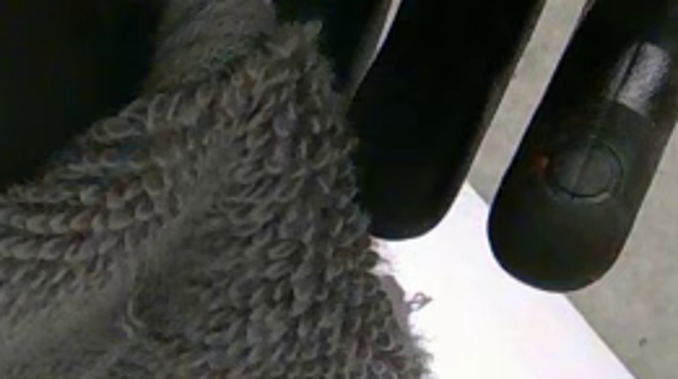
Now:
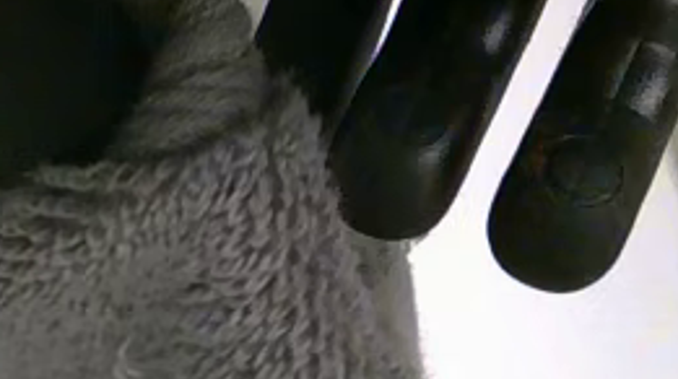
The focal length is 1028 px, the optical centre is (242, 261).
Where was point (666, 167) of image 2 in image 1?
hidden
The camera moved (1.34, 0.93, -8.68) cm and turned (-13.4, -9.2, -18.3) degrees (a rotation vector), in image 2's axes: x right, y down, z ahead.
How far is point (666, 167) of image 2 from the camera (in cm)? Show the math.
Match in image 1: hidden, so can't triangulate
Estimated depth ≈ 68.6 cm
